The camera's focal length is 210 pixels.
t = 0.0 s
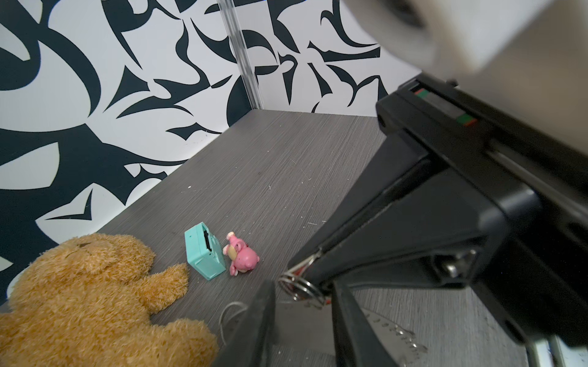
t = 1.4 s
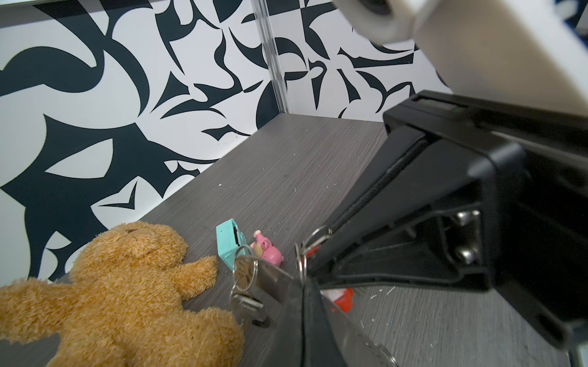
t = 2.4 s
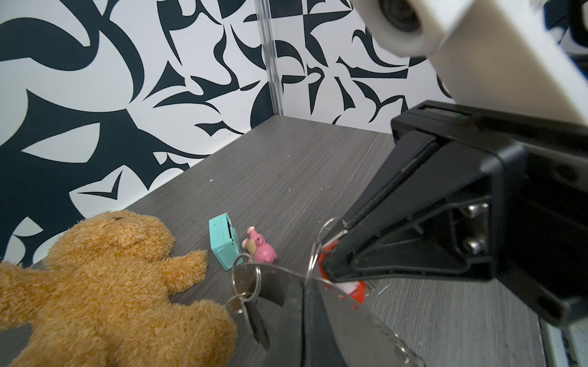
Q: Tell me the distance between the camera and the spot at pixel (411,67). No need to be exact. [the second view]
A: 21 in, roughly.
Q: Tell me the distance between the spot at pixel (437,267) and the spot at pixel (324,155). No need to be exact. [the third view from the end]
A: Around 16 in, point to point.
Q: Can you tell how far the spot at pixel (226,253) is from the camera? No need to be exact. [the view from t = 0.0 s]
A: About 13 in.
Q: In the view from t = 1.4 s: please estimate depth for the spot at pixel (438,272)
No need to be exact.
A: Somewhere near 4 in.
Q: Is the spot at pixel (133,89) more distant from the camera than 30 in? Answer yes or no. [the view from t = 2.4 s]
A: no
